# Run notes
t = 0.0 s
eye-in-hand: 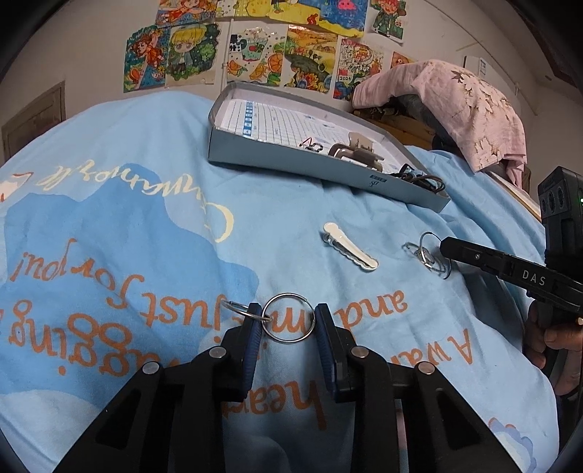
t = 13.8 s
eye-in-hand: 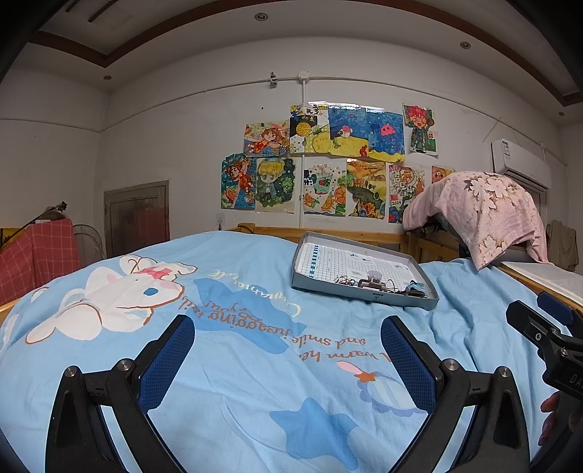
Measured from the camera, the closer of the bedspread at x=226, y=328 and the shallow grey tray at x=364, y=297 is the bedspread.
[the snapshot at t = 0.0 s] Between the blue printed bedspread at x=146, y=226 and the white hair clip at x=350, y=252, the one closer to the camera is the blue printed bedspread.
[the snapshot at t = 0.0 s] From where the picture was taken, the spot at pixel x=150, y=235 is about 11.5 cm away.
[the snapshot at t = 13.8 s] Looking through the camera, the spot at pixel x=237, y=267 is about 44.9 cm away.
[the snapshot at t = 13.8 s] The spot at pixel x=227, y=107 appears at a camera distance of 128.8 cm.
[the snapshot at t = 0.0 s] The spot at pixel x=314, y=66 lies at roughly 80.2 cm from the camera.
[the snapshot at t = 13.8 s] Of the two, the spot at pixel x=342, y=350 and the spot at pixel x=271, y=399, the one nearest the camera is the spot at pixel x=271, y=399.
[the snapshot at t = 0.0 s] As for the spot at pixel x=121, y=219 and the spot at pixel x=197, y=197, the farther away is the spot at pixel x=197, y=197.
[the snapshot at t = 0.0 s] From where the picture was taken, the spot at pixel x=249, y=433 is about 6.8 cm away.
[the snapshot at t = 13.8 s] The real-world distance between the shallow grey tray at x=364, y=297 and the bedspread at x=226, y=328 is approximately 28.9 cm.
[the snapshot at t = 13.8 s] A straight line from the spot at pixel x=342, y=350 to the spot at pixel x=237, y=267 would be 26.4 cm long.
